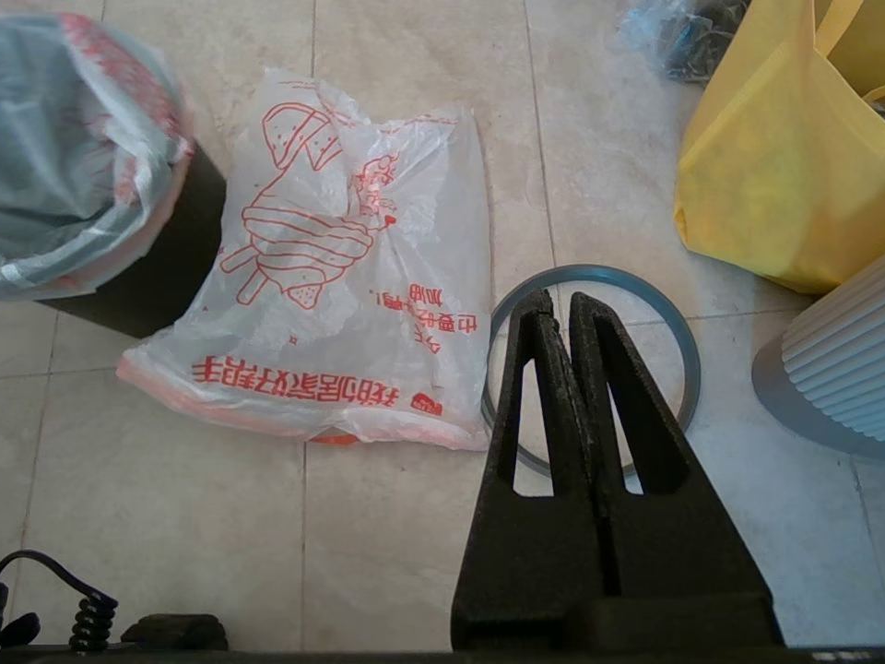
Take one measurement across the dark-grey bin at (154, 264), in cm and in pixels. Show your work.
Physical size: about 17.8 cm
Edges: (95, 323), (224, 197)
Apparent size = sqrt((224 - 95)^2 + (323 - 197)^2) = 180 px
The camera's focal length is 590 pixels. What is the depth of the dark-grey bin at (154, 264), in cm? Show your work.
Distance = focal length * physical size / apparent size = 590 * 17.8 / 180 = 58.3 cm
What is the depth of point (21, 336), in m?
0.699
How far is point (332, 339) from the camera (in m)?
0.619
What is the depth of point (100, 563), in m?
0.631
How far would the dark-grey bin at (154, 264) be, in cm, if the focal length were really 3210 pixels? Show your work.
Distance = focal length * physical size / apparent size = 3210 * 17.8 / 180 = 317.4 cm
